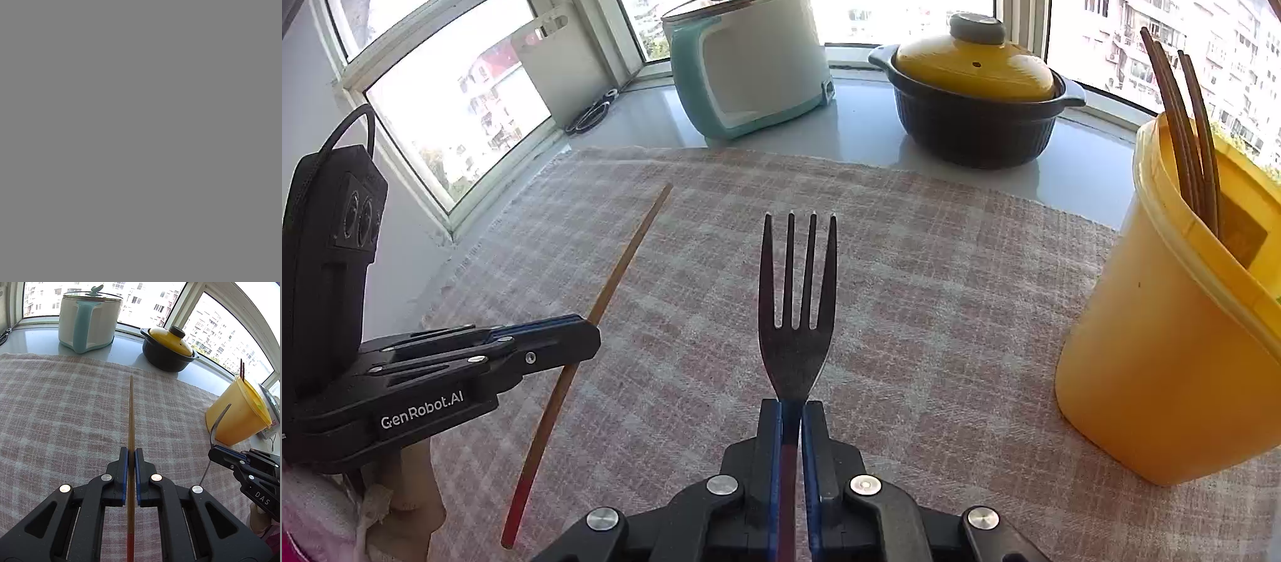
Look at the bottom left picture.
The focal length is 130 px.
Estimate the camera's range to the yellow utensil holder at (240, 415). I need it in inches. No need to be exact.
Measured from the camera, the yellow utensil holder at (240, 415) is 8 inches away.
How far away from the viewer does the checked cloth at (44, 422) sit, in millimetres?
From where the picture was taken, the checked cloth at (44, 422) is about 170 millimetres away.
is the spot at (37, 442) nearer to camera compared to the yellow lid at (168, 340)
Yes.
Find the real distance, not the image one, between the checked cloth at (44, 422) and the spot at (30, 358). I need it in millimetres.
The checked cloth at (44, 422) and the spot at (30, 358) sit about 199 millimetres from each other.
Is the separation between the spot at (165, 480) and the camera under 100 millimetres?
Yes.
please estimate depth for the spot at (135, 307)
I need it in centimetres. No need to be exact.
The spot at (135, 307) sits 36 centimetres from the camera.
